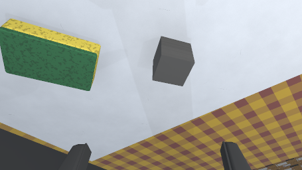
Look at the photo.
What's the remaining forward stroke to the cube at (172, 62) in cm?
11.0
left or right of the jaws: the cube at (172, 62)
right
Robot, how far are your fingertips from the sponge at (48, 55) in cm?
17.4
